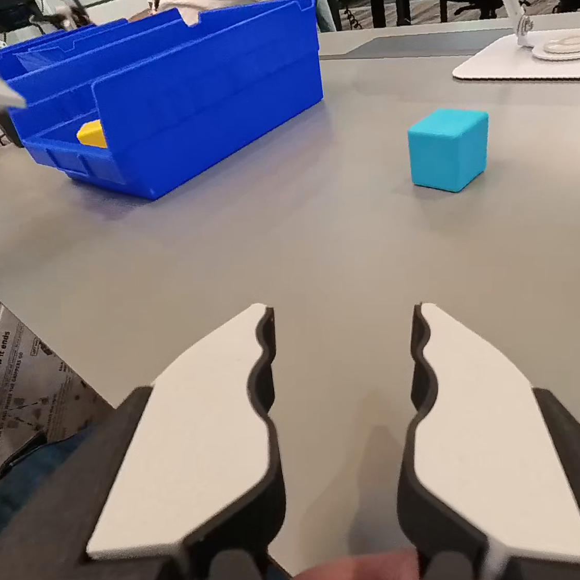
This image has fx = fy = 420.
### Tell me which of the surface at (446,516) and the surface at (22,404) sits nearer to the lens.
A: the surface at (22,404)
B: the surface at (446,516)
B

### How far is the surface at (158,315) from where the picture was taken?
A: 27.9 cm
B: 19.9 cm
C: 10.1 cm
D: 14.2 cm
A

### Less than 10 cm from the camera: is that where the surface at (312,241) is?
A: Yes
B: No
B

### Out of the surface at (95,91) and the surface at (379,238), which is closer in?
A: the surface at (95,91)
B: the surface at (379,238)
B

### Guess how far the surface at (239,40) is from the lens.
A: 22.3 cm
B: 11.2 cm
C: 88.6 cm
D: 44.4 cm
D

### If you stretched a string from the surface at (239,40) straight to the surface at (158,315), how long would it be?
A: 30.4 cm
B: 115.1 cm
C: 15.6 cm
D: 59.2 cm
A

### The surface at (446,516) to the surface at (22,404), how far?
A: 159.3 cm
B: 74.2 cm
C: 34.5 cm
B

